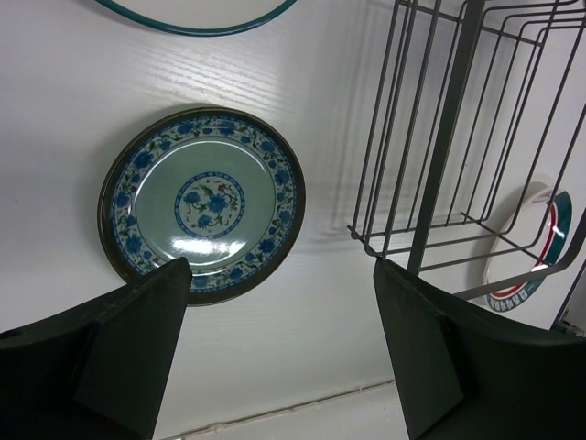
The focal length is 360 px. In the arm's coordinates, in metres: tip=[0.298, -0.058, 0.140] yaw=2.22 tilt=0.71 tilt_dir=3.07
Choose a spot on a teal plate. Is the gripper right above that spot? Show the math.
Teal plate: pixel (206, 188)
Where the gripper would land: (194, 189)
Offset right in the picture ≈ 0.009 m
Offset up in the picture ≈ 0.000 m
Picture right, in the arm's axes = (cos(yaw), sin(yaw)) = (cos(2.22), sin(2.22)) = (-0.605, 0.797)
Picture up, in the arm's axes = (-sin(yaw), cos(yaw)) = (-0.797, -0.605)
Move = offset right · picture right + offset up · picture up = 0.009 · (-0.605, 0.797) + 0.000 · (-0.797, -0.605) = (-0.005, 0.007) m
Target = tip + move = (0.298, -0.058) + (-0.005, 0.007) = (0.293, -0.051) m
Length of the move = √((-0.005)² + 0.007²) = 0.009 m
Lined up (within 0.02 m)? 0.009 < 0.02, so yes
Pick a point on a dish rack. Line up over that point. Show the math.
Dish rack: pixel (456, 115)
Where the gripper would land: (194, 189)
Offset right in the picture ≈ 0.132 m
Offset up in the picture ≈ 0.053 m
Picture right, in the arm's axes = (cos(yaw), sin(yaw)) = (cos(2.22), sin(2.22)) = (-0.605, 0.797)
Picture up, in the arm's axes = (-sin(yaw), cos(yaw)) = (-0.797, -0.605)
Move = offset right · picture right + offset up · picture up = 0.132 · (-0.605, 0.797) + 0.053 · (-0.797, -0.605) = (-0.122, 0.073) m
Target = tip + move = (0.298, -0.058) + (-0.122, 0.073) = (0.176, 0.015) m
Length of the move = √((-0.122)² + 0.073²) = 0.142 m
Lined up already (within 0.02 m)? 0.142 ≥ 0.02, so no
